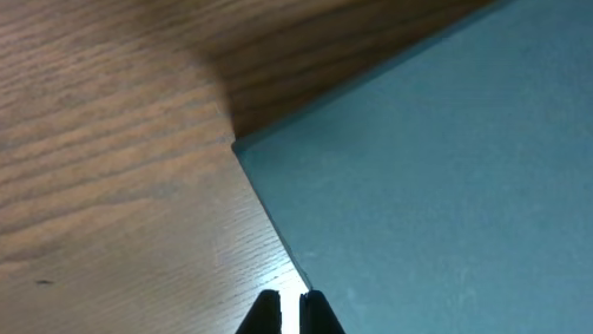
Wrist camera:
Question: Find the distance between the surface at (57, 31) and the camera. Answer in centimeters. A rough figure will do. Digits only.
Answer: 23

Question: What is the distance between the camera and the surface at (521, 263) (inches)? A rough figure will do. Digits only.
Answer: 7

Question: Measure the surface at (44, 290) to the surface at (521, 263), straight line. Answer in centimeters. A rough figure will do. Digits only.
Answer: 28

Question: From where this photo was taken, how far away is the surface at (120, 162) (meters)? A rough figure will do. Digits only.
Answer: 0.24

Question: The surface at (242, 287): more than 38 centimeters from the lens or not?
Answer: No

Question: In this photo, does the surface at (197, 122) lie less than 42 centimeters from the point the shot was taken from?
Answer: Yes

